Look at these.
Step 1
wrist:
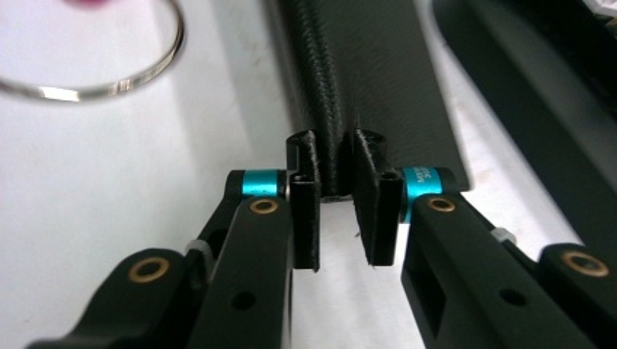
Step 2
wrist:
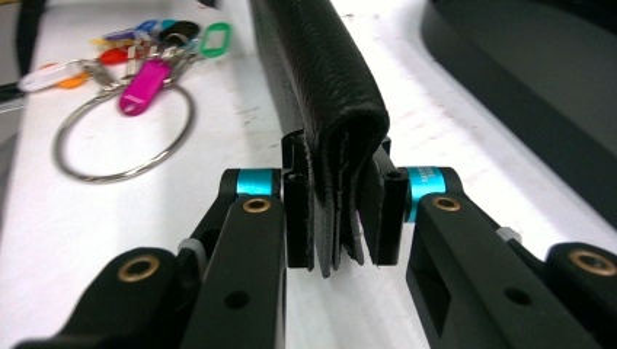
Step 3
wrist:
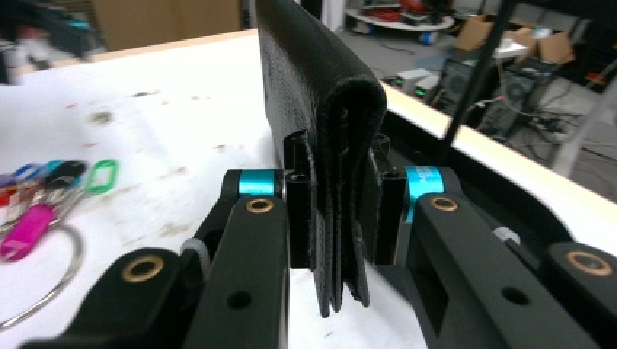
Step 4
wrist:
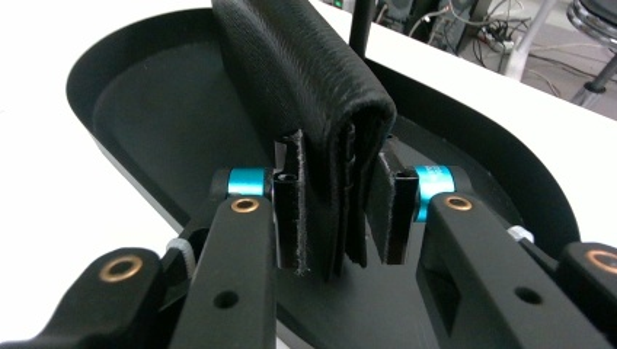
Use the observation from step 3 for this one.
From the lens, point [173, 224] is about 26.2 cm away.
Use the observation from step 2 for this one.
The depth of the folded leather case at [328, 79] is 8.7 cm.
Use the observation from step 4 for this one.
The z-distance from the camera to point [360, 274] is 14.6 cm.
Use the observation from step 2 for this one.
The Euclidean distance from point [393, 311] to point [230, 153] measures 12.2 cm.
